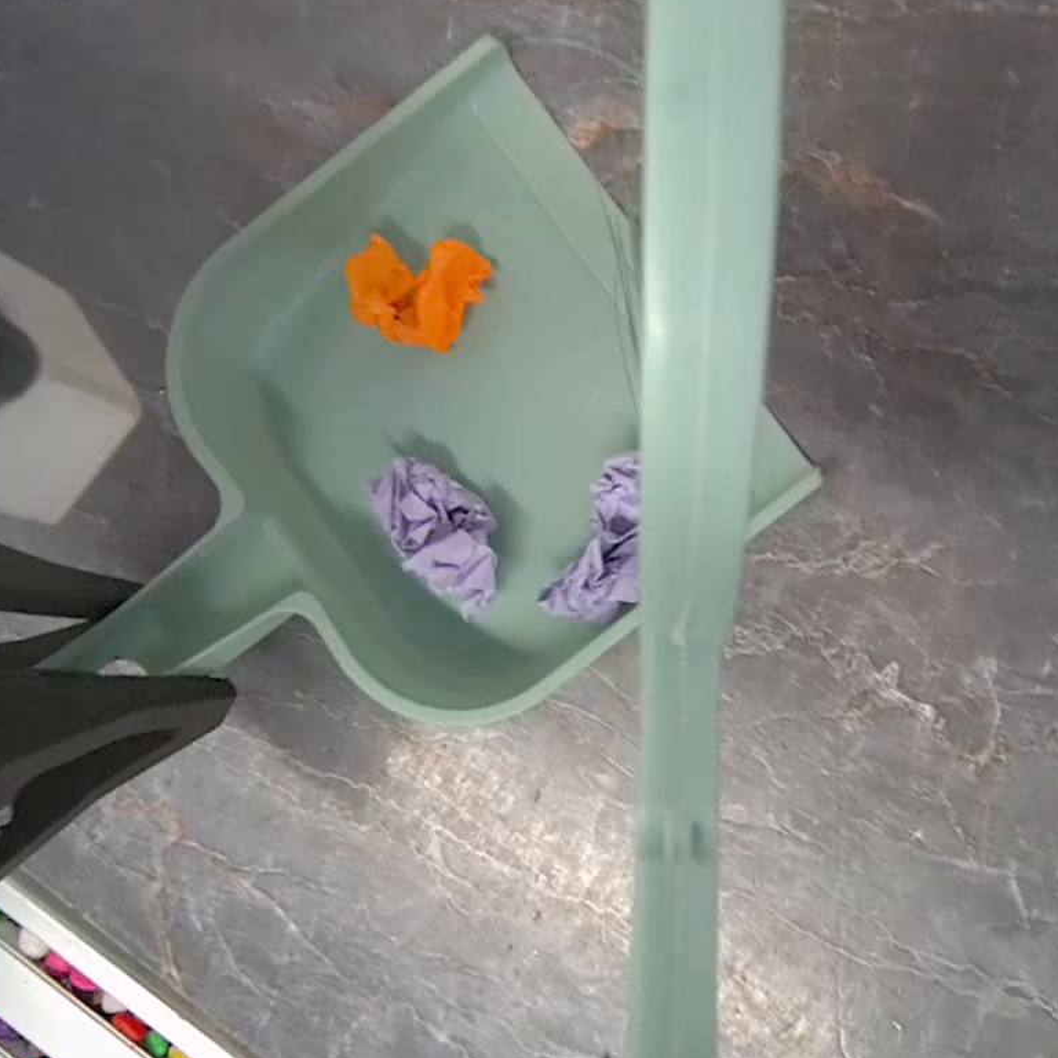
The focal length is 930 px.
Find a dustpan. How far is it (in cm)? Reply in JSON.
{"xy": [301, 401], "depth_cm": 27.3}
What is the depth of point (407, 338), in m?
0.259
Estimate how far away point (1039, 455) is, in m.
0.243
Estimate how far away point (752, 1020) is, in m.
0.262
